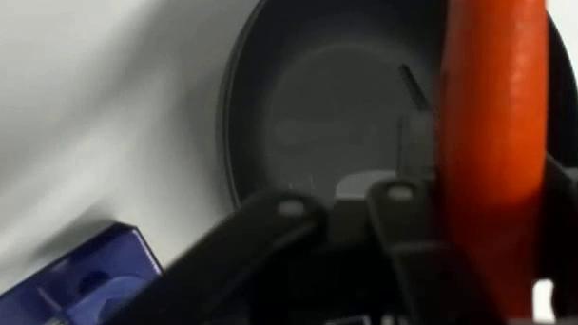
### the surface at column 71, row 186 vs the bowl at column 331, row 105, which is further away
the bowl at column 331, row 105

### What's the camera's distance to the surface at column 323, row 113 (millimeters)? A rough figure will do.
329 mm

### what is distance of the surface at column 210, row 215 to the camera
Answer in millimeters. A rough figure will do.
306 mm

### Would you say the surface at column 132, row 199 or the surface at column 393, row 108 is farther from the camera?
the surface at column 393, row 108

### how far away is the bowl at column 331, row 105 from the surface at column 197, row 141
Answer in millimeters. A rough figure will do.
66 mm

